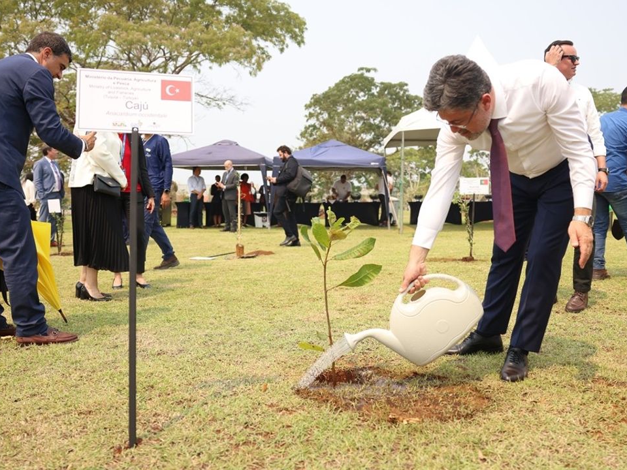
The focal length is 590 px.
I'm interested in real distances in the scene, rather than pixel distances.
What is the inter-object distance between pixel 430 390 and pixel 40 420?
64.6 inches

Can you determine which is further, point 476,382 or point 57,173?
point 57,173

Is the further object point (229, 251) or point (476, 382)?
point (229, 251)

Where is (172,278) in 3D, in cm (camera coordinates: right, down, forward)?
(-157, 48, 667)

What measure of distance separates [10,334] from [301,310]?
1.96 m

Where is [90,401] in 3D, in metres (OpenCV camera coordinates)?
(-0.98, 0.73, 2.65)

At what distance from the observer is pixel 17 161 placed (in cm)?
363

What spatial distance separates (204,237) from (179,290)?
806cm

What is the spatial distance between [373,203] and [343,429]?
16.2 m

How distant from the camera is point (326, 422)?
2.30 metres

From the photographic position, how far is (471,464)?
75.9 inches

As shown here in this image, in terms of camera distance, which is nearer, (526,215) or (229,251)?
(526,215)

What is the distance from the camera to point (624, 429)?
7.08 ft

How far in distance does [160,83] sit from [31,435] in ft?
4.76

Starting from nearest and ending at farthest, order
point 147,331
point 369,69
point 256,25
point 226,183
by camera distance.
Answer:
1. point 147,331
2. point 226,183
3. point 256,25
4. point 369,69

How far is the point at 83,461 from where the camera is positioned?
2.08 meters

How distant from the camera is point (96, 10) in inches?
800

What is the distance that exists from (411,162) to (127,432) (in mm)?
37022

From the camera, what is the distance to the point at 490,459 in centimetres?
196

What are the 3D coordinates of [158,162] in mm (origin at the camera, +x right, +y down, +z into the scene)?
(-1863, -870, 7229)

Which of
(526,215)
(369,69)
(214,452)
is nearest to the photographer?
(214,452)

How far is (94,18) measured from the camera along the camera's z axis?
20112 mm

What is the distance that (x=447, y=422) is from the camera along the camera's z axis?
225cm
